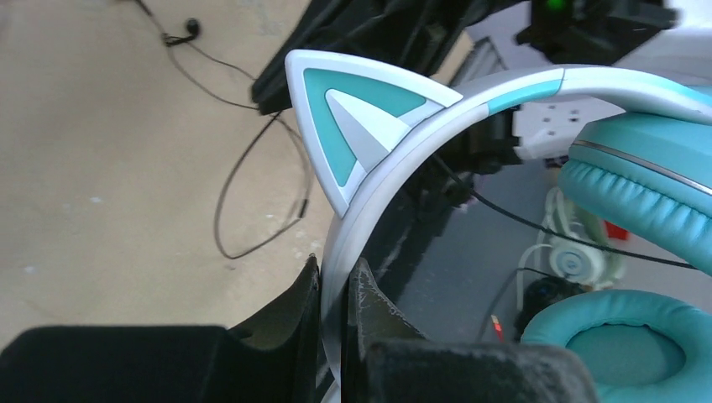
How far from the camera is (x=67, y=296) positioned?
30.3cm

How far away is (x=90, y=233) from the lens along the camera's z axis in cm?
31.6

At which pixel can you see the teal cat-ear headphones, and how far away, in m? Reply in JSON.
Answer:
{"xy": [395, 154], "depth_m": 0.109}

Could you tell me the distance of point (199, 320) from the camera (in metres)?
0.364

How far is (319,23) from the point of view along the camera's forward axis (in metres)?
0.176

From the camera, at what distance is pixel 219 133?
39.2cm

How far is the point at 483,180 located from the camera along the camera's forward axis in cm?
66.2

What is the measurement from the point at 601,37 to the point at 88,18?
1.388 feet

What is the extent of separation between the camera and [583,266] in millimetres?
724

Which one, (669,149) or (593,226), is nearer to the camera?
(669,149)

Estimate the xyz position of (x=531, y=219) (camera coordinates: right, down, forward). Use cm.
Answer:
(35.5, 3.1, 75.2)

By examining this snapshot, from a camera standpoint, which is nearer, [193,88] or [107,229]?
[107,229]

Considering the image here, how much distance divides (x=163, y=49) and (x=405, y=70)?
0.357 metres

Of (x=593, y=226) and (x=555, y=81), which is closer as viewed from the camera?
(x=555, y=81)

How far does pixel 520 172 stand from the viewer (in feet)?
2.437

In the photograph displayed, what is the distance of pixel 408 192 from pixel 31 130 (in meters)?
0.427

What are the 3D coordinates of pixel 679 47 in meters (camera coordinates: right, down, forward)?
(0.222, -0.110, 0.249)

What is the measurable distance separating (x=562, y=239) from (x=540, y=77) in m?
0.762
